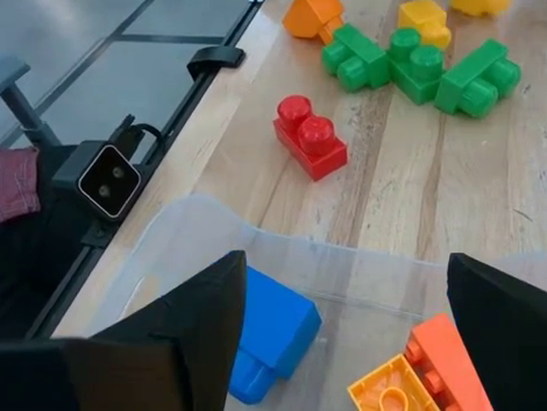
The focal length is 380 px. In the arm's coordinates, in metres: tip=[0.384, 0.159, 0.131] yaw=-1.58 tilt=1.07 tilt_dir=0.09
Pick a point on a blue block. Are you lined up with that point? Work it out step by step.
Blue block: at (281, 318)
Spot straight below the gripper: (369, 365)
Gap right in the picture: about -0.043 m
Gap up in the picture: about 0.024 m
Picture right, in the arm's axes = (cos(yaw), sin(yaw)) = (cos(-1.58), sin(-1.58)) = (-0.009, -1.000)
Picture up, in the arm's axes = (-sin(yaw), cos(yaw)) = (1.000, -0.009)
Move = gap right * picture right + gap up * picture up = -0.043 * (-0.009, -1.000) + 0.024 * (1.000, -0.009) = (0.024, 0.043) m
Target = tip + move = (0.384, 0.159) + (0.024, 0.043) = (0.408, 0.202) m
Length of the move = sqrt(0.024^2 + 0.043^2) = 0.049 m
Lined up (within 0.02 m)? 0.049 >= 0.02, so no
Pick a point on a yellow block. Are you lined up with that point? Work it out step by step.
Yellow block: at (423, 16)
Spot straight below the gripper: (369, 365)
Gap right in the picture: about 0.076 m
Gap up in the picture: about 0.289 m
Picture right, in the arm's axes = (cos(yaw), sin(yaw)) = (cos(-1.58), sin(-1.58)) = (-0.009, -1.000)
Picture up, in the arm's axes = (-sin(yaw), cos(yaw)) = (1.000, -0.009)
Move = gap right * picture right + gap up * picture up = 0.076 * (-0.009, -1.000) + 0.289 * (1.000, -0.009) = (0.288, -0.079) m
Target = tip + move = (0.384, 0.159) + (0.288, -0.079) = (0.672, 0.080) m
Length of the move = sqrt(0.288^2 + (-0.079)^2) = 0.299 m
Lined up (within 0.02 m)? 0.299 >= 0.02, so no
